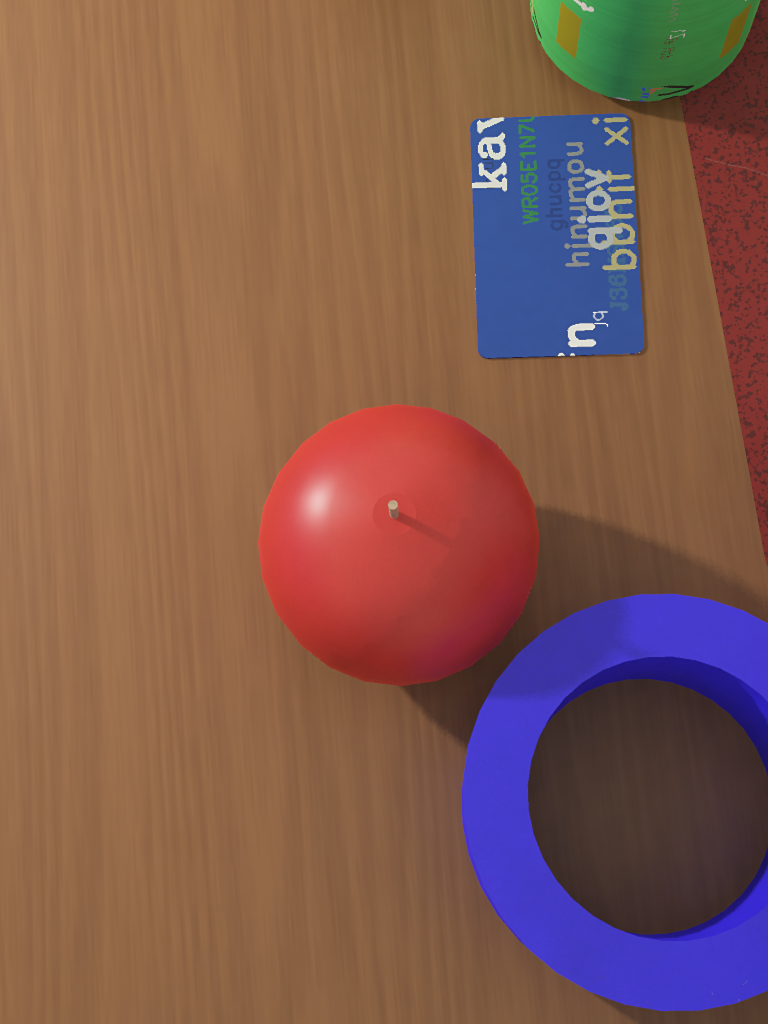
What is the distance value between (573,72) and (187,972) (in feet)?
1.029

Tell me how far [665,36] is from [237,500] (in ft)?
0.646

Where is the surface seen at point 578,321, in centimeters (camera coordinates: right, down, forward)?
(6.4, -6.2, 48.7)

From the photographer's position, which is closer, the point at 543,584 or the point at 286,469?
the point at 286,469

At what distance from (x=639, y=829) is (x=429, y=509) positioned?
0.415 feet

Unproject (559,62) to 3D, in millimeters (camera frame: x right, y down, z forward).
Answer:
(59, -151, 500)

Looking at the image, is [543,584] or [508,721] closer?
[508,721]

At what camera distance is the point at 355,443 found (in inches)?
16.12

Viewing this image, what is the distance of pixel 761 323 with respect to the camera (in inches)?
19.08

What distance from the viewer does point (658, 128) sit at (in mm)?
503

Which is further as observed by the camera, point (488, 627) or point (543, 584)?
point (543, 584)

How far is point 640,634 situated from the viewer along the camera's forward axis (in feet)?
1.360

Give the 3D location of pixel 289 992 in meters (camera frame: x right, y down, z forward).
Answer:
(-0.028, 0.142, 0.442)

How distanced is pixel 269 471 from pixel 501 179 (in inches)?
4.97

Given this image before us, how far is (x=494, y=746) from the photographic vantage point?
409mm

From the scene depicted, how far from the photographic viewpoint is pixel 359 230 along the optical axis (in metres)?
0.499

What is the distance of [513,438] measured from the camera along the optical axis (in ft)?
1.573

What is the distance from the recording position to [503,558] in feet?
1.332

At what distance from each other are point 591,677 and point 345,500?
3.35 inches

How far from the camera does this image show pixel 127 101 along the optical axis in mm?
514

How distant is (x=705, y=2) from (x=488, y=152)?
0.293ft
